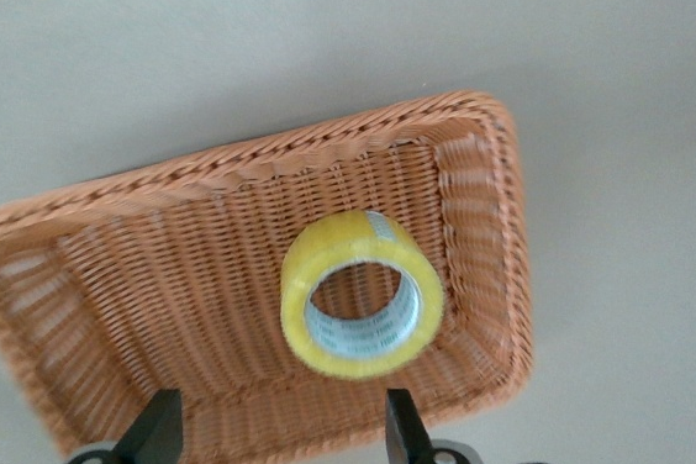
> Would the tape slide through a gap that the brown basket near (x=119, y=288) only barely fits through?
yes
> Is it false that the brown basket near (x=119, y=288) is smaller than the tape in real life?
yes
